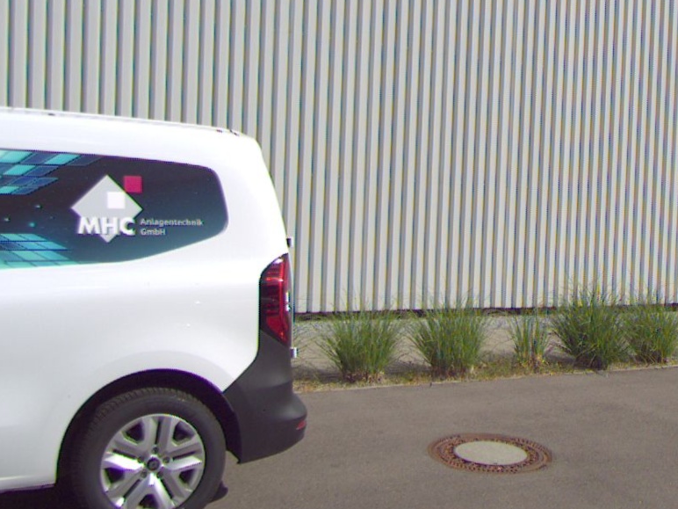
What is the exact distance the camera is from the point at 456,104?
9.75m

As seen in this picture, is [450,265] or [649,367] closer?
[649,367]

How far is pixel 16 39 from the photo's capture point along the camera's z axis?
8132mm

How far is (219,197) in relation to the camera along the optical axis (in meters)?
4.13

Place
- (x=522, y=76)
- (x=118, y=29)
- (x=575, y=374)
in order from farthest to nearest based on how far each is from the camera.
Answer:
(x=522, y=76) > (x=118, y=29) > (x=575, y=374)

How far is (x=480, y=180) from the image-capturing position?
9.98 meters

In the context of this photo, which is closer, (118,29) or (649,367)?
(649,367)

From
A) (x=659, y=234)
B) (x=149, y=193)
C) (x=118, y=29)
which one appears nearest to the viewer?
(x=149, y=193)

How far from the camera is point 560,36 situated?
10183mm

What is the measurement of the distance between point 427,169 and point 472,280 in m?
1.38

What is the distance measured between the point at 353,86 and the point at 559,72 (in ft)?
8.94

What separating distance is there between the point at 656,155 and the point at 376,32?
13.7ft

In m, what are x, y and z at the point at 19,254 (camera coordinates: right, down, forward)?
(-1.29, 0.00, 3.82)

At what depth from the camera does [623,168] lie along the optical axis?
10683 mm

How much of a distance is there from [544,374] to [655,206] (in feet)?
16.1

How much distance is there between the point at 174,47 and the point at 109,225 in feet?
16.6

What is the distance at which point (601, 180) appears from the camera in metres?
10.6

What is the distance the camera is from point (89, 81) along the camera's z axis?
8412mm

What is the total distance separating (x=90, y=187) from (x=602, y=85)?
804 cm

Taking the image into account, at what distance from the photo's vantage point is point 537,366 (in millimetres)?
7511

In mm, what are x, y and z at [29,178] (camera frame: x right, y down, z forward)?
(-1277, -309, 3878)

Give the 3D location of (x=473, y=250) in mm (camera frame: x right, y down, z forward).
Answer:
(1580, -47, 9957)

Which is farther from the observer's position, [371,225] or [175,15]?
[371,225]
